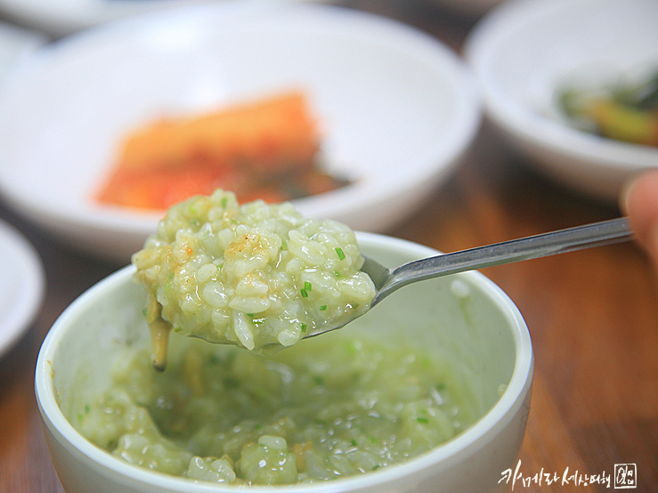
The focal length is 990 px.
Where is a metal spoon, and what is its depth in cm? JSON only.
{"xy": [492, 257], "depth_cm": 22.0}
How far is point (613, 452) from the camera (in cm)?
26.4
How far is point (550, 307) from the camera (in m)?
0.320
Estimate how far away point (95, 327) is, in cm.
23.7
